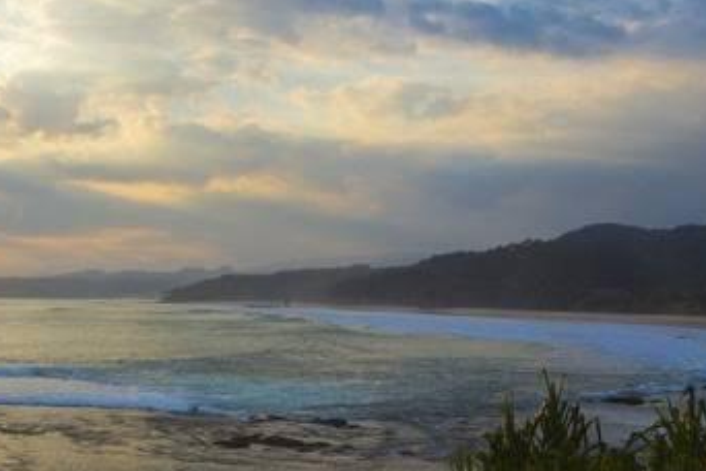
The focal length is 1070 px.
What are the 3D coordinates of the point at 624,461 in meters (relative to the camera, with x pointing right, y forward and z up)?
(0.99, 4.00, -0.84)

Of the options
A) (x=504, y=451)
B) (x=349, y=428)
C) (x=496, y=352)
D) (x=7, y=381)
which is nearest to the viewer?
(x=504, y=451)

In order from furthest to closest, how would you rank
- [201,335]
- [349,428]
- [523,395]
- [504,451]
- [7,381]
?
[201,335]
[7,381]
[523,395]
[349,428]
[504,451]

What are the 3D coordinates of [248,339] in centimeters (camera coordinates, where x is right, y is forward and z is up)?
(-684, 6896, -687)

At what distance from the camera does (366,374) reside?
41.8m

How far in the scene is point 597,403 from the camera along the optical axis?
30257 mm

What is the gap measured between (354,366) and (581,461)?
41701 millimetres

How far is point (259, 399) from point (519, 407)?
9165mm

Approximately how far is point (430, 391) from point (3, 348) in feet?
107

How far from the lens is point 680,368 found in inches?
1765

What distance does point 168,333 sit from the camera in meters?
77.2

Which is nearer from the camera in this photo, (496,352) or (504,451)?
(504,451)

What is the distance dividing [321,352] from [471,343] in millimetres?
11042

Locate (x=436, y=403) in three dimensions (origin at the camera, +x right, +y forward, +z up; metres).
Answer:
(2.43, 31.61, -5.01)

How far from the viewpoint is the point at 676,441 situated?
437 cm

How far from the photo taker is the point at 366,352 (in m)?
55.8

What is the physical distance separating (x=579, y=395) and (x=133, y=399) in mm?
13683

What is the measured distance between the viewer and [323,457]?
70.5ft

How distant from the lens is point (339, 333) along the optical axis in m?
77.0

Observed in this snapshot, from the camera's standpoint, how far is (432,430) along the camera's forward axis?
26.0 metres

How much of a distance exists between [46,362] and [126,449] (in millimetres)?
27739

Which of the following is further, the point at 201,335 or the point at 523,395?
the point at 201,335

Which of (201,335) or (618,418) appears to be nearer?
(618,418)
